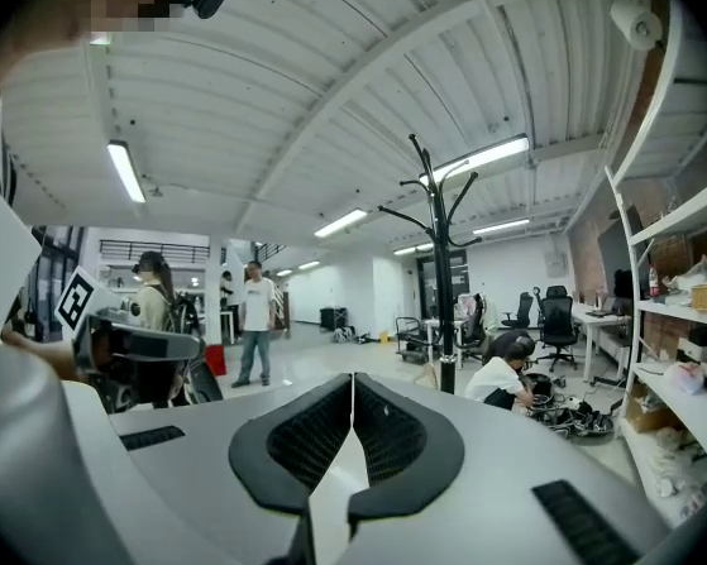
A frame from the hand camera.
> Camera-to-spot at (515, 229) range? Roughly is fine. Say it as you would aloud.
three hundred ninety-one centimetres
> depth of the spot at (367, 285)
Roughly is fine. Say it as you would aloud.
five hundred six centimetres
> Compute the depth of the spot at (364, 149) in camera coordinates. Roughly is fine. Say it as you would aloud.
one hundred ninety-five centimetres
